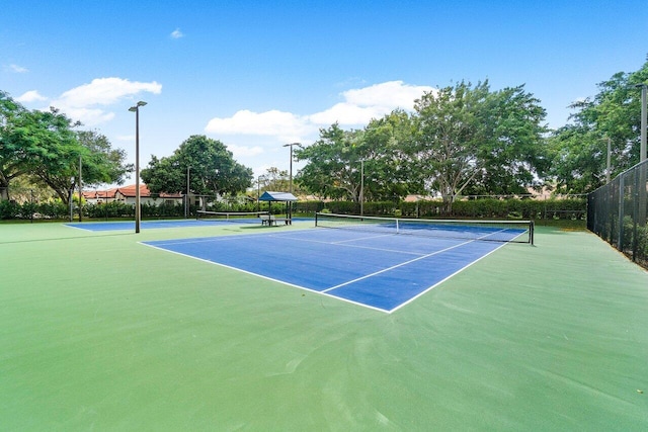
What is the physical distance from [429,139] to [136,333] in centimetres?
2812

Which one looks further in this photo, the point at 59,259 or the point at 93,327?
the point at 59,259

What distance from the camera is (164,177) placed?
33125 mm

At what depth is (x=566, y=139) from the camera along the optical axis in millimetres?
26656

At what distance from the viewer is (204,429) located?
2006 millimetres

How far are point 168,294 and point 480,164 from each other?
2785cm

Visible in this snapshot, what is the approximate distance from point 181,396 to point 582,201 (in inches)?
1100

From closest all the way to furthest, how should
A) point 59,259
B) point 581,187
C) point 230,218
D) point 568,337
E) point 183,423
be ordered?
point 183,423 → point 568,337 → point 59,259 → point 581,187 → point 230,218

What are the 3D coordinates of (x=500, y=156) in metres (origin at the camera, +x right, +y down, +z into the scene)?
(14.28, -4.83, 25.20)

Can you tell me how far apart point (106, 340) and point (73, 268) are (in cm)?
491

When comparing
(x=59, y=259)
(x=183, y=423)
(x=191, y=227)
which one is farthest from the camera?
(x=191, y=227)

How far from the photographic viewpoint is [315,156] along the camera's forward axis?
3444 centimetres

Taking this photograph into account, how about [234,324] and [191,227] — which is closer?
[234,324]

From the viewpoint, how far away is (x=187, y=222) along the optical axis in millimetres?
25078

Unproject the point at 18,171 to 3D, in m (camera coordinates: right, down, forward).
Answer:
(-25.53, -3.73, 26.08)

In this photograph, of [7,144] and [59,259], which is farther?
[7,144]

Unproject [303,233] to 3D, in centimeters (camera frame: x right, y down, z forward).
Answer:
(-103, 86, 1554)

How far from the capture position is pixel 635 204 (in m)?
7.84

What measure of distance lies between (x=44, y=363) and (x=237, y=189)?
3649 centimetres

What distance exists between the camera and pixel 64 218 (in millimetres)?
25766

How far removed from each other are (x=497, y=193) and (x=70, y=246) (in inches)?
1241

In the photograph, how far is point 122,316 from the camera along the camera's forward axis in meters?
4.08

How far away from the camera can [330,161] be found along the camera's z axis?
3322 cm
